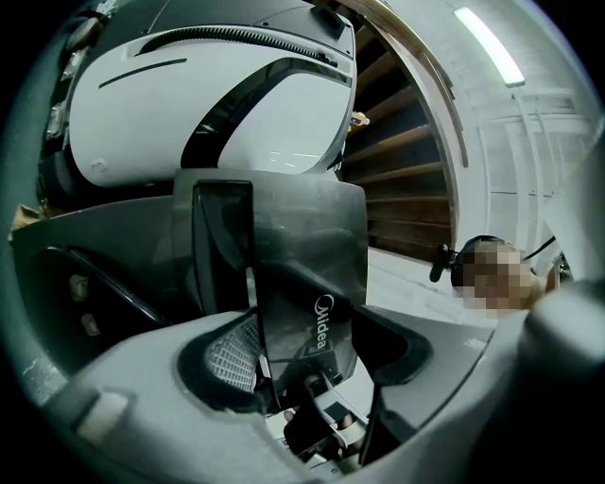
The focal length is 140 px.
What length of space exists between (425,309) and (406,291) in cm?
36.3

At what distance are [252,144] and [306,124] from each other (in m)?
0.15

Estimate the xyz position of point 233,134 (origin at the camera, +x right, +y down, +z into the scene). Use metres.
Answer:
(-0.164, -0.246, 0.269)

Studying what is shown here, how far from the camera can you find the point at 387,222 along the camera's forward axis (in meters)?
1.69

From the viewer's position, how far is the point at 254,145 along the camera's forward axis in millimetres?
311

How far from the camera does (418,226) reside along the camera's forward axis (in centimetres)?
130.0

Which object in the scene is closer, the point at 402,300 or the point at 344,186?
the point at 344,186

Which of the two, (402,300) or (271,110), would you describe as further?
(402,300)

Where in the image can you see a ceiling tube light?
(489, 44)

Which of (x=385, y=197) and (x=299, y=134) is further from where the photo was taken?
(x=385, y=197)

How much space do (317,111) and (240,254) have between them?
0.41m

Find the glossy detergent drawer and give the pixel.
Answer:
(302, 235)

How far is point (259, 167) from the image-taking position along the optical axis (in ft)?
1.32

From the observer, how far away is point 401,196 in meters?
1.19

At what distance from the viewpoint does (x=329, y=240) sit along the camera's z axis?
0.10 m

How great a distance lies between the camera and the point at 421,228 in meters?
1.27

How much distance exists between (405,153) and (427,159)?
214mm

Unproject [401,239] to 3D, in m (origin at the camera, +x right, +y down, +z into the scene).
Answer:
(1.162, -0.007, 1.510)

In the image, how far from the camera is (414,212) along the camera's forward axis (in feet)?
3.95
